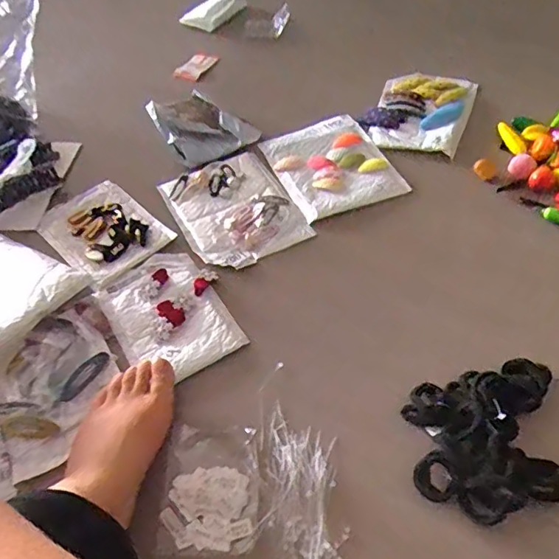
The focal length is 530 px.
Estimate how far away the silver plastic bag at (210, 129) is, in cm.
81.7
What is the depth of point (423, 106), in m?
0.835
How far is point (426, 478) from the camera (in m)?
0.470
